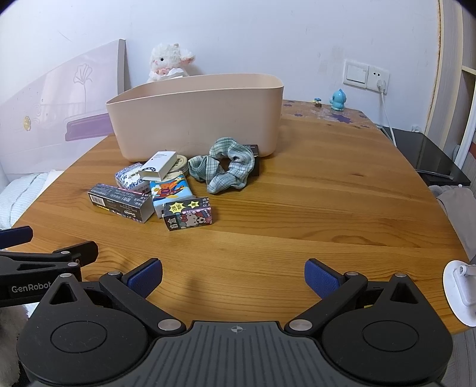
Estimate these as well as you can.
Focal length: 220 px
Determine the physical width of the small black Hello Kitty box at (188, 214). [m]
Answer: 0.031
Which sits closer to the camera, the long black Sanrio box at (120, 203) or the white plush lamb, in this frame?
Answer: long black Sanrio box
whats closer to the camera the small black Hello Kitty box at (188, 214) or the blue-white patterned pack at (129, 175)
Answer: small black Hello Kitty box
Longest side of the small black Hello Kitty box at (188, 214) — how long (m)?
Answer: 0.052
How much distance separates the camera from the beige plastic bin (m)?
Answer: 0.289
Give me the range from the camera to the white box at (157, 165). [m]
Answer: 0.277
